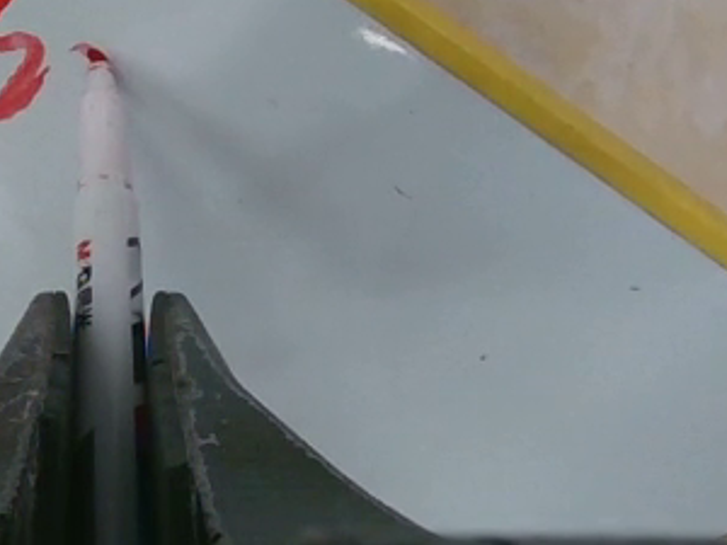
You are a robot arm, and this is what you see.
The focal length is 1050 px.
The actual distance between the board at 333,284 and the white marker at 105,211 is close to 7 cm.
The actual distance between point 321,241 and point 367,81 is close to 4 cm.
Relative to the camera, the board at 333,284 sits at a depth of 20 cm.
The camera is separated from the white marker at 105,211 by 15 cm.
Comparing how far point 694,248 and point 403,509 are from the camera, the farther is point 403,509.
